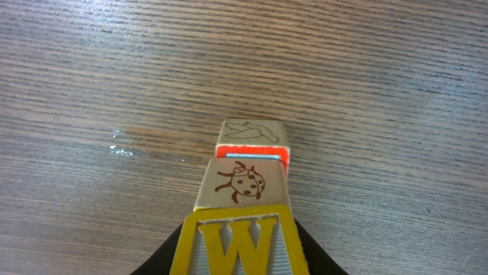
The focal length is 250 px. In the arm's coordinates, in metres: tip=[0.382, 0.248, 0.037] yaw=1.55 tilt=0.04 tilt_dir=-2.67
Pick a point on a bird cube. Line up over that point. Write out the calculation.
Bird cube: pixel (252, 137)
Going straight down, the gripper lands at: (243, 168)
Error right in the image ~ 0.003 m
Error up in the image ~ 0.028 m
Image right, in the arm's axes = (cos(yaw), sin(yaw)) = (cos(1.55), sin(1.55)) = (0.021, 1.000)
Image up, in the arm's axes = (-sin(yaw), cos(yaw)) = (-1.000, 0.021)
Move = error right * image right + error up * image up = 0.003 * (0.021, 1.000) + 0.028 * (-1.000, 0.021) = (-0.028, 0.004) m
Target = tip + move = (0.382, 0.248) + (-0.028, 0.004) = (0.354, 0.252) m
Length of the move = sqrt((-0.028)**2 + 0.004**2) = 0.028 m
Already lined up (within 0.02 m)? 0.028 >= 0.02, so no
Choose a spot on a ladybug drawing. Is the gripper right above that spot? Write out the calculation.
Ladybug drawing: pixel (246, 182)
Going straight down, the gripper lands at: (243, 168)
Error right in the image ~ 0.002 m
Error up in the image ~ 0.022 m (measured parallel to the ground, though from here the point appears below the landing spot)
Image right, in the arm's axes = (cos(yaw), sin(yaw)) = (cos(1.55), sin(1.55)) = (0.021, 1.000)
Image up, in the arm's axes = (-sin(yaw), cos(yaw)) = (-1.000, 0.021)
Move = error right * image right + error up * image up = 0.002 * (0.021, 1.000) + 0.022 * (-1.000, 0.021) = (-0.022, 0.002) m
Target = tip + move = (0.382, 0.248) + (-0.022, 0.002) = (0.360, 0.250) m
Length of the move = sqrt((-0.022)**2 + 0.002**2) = 0.022 m
Lined up (within 0.02 m)? 0.022 >= 0.02, so no
